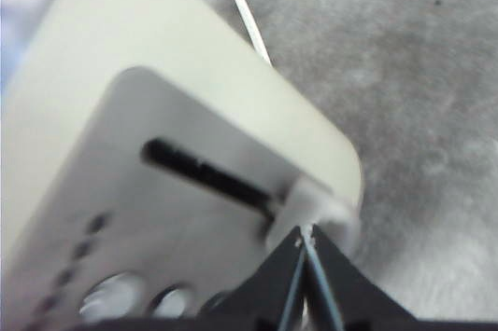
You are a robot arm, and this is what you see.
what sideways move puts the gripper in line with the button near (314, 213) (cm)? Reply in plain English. 0.2 centimeters right, approximately.
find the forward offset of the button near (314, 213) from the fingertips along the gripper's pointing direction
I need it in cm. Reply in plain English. Still 3.9 centimeters.
